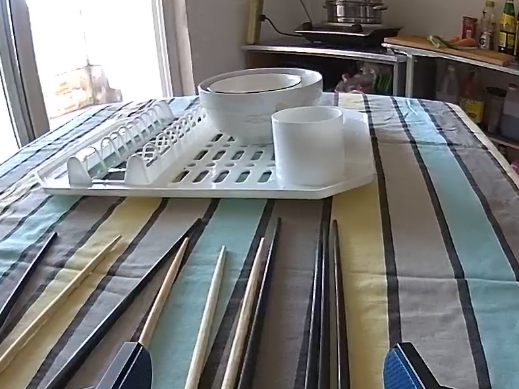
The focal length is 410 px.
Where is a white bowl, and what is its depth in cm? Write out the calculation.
Pixel: (242, 114)
Edges: (206, 110), (319, 102)
Size in pixels = √((319 − 206)² + (110 − 102)²) = 113 px
Actual size ≈ 13.3 cm
Distance from the camera = focal length × actual size ÷ size in pixels = 410 × 13.3 ÷ 113 = 48.3 cm
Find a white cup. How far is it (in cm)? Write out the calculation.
Pixel: (307, 135)
Edges: (274, 148), (343, 145)
Size in pixels = √((343 − 274)² + (148 − 145)²) = 69 px
Actual size ≈ 6.4 cm
Distance from the camera = focal length × actual size ÷ size in pixels = 410 × 6.4 ÷ 69 = 38.0 cm
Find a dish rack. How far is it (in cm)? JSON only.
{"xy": [154, 168], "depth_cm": 41.6}
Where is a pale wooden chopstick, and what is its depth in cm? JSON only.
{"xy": [26, 334], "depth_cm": 23.9}
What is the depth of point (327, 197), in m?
0.377
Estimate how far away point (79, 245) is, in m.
0.332
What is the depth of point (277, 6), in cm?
165.3
